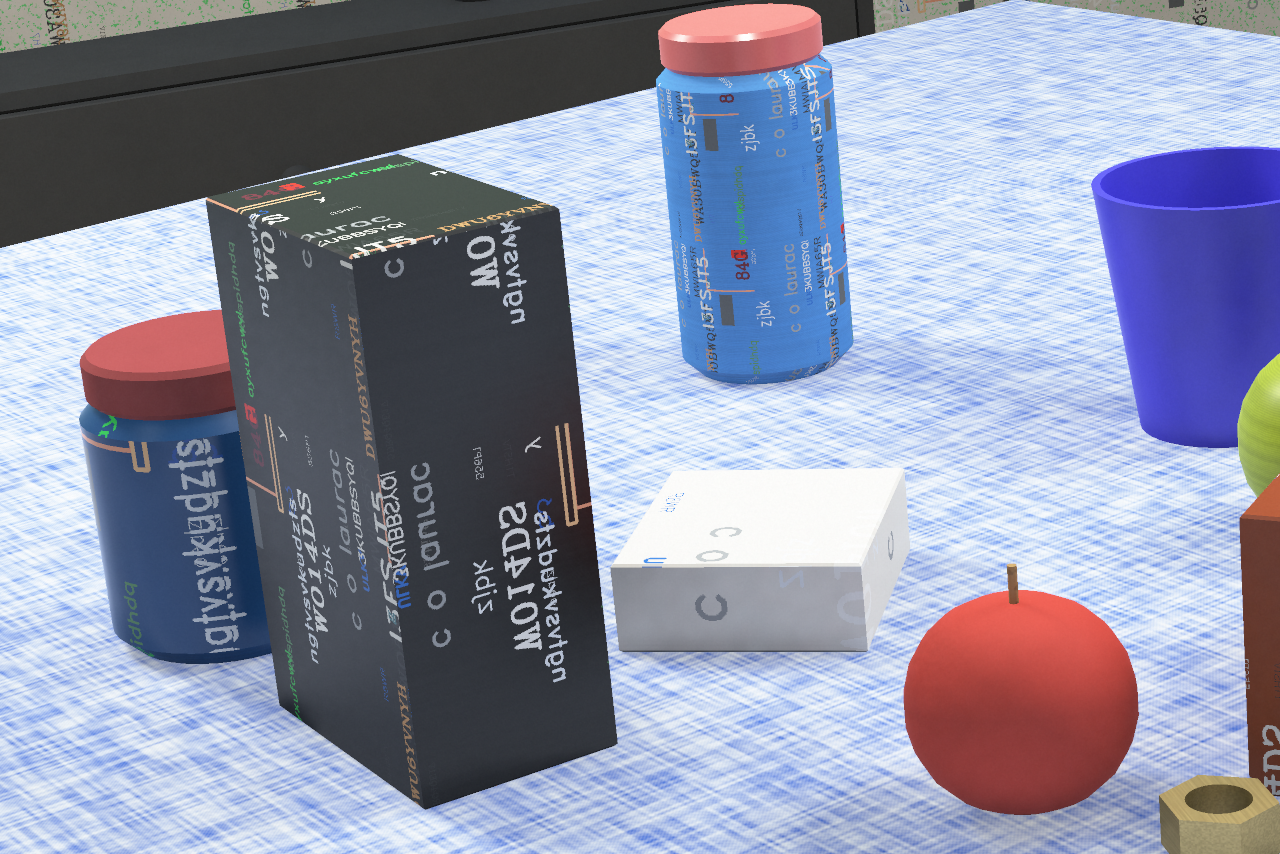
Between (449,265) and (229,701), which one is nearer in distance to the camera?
(449,265)

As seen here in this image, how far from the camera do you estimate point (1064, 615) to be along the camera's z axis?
77.2 centimetres

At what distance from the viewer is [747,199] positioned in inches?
44.14

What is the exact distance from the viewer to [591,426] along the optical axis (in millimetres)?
1122

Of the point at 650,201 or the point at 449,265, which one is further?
the point at 650,201

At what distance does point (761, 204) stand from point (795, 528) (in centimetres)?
23.0

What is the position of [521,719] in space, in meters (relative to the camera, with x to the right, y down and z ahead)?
(-0.032, 0.079, 0.833)

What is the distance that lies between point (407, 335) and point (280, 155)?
4.613 ft

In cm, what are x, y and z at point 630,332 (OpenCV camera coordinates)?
(-0.4, -3.8, 123.1)

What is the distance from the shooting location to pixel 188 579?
0.924m

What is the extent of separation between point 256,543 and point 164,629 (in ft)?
0.213

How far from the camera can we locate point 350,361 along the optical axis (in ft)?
2.598

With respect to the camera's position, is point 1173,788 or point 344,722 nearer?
point 1173,788

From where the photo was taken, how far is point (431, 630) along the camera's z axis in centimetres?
81.2

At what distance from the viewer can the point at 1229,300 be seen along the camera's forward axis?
1.009m

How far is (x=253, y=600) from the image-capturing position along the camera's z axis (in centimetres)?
92.9

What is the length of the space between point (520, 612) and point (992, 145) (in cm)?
69.8

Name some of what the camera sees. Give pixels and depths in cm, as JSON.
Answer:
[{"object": "nut", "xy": [1220, 817], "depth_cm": 74.5}, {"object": "box", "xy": [763, 561], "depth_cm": 89.7}]
